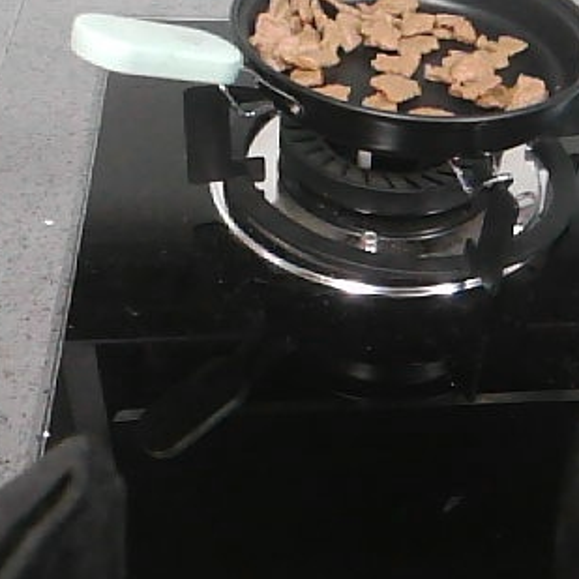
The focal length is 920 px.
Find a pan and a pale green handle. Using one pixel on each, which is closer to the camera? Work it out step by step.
Pan: at (504, 0), depth ≈ 45.9 cm
Pale green handle: at (118, 44), depth ≈ 31.9 cm
Depths: 31.9 < 45.9
Closer: pale green handle
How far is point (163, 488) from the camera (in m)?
0.330
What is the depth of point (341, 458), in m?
0.344
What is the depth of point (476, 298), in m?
0.412
